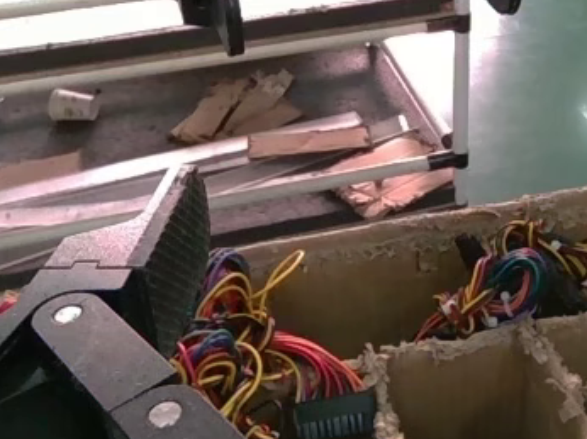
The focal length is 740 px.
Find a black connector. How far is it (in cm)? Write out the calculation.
Position in the image: (340, 417)
Opposite edges: (294, 427), (375, 410)
Size in pixels = sqrt((375 - 294)^2 + (427 - 410)^2) = 83 px
True size ≈ 4.2 cm
Distance = focal length * true size / size in pixels = 740 * 4.2 / 83 = 37.4 cm
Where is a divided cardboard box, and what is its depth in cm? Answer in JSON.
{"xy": [528, 422], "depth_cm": 43.4}
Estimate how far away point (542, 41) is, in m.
2.85
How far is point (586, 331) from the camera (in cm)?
41.8
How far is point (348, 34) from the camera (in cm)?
115.9
